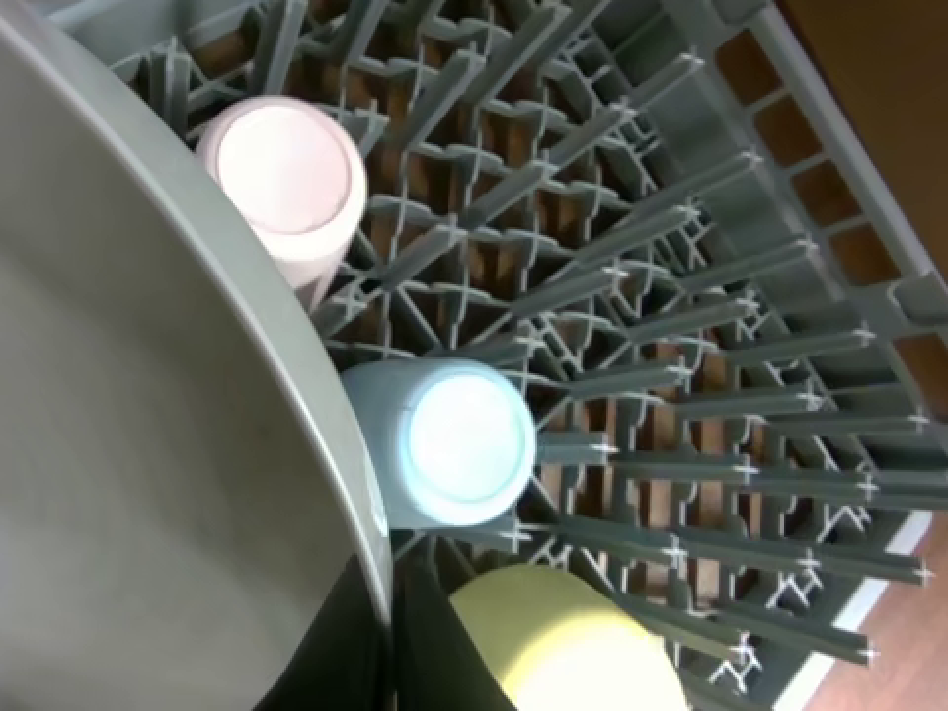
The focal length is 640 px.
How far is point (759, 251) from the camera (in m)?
0.364
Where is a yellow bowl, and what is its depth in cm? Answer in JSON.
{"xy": [559, 648], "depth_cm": 23.7}
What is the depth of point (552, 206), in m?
0.371
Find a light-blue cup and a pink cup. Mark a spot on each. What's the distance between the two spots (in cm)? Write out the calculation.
Light-blue cup: at (461, 439), depth: about 21.9 cm
Pink cup: at (283, 166), depth: about 21.3 cm
Offset in the image plane: about 10.9 cm
Depth offset = 21.9 - 21.3 = 0.6 cm
Total distance = sqrt(offset in the image plane^2 + depth offset^2) = sqrt(10.9^2 + 0.6^2) = 10.9 cm
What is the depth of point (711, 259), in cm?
39.9
